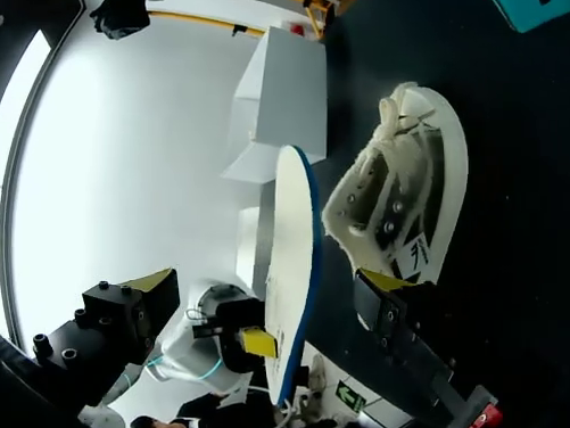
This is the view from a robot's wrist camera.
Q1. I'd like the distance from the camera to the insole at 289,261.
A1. 18 cm

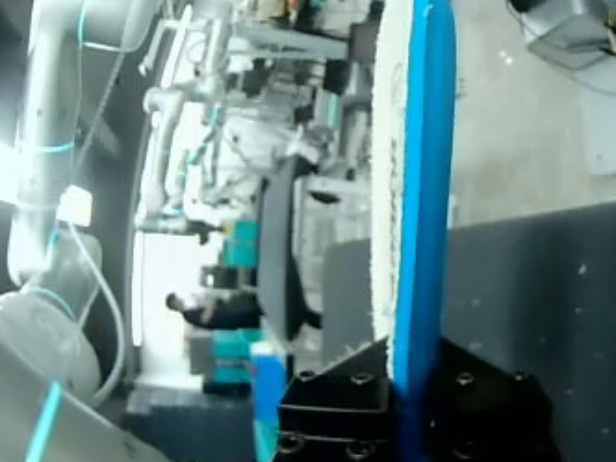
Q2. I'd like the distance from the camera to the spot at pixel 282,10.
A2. 236 cm

